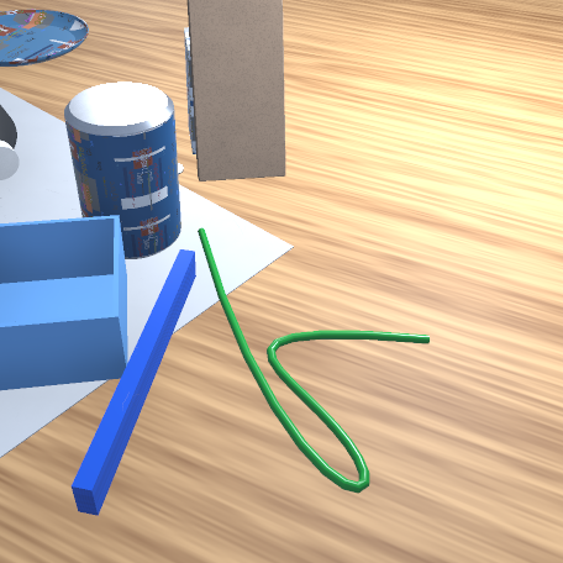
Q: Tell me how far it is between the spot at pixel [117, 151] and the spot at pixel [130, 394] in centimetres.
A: 16
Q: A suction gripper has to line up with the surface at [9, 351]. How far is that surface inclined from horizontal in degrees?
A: 90
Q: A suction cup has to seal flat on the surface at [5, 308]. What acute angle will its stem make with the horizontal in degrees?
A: 90
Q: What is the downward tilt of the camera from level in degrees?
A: 41
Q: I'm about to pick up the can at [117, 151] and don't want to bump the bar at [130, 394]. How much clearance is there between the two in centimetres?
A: 3
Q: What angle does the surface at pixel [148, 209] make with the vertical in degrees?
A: 0
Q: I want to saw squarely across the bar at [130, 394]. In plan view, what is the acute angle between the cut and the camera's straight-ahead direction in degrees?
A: 81
